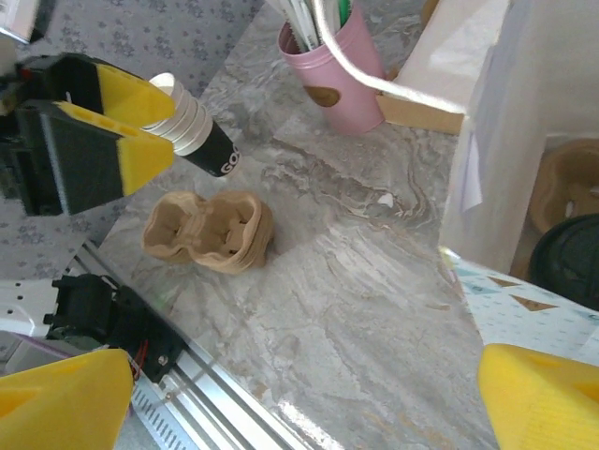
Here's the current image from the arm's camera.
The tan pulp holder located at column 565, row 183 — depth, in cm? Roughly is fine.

Approx. 35 cm

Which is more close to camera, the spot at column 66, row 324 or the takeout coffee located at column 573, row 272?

The takeout coffee located at column 573, row 272

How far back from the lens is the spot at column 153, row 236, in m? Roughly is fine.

Approx. 0.56 m

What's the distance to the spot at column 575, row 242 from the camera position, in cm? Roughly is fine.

Approx. 23 cm

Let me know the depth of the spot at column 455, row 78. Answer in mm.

Approx. 453 mm

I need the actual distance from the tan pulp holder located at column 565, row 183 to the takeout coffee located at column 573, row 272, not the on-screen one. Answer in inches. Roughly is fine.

Approx. 7 in

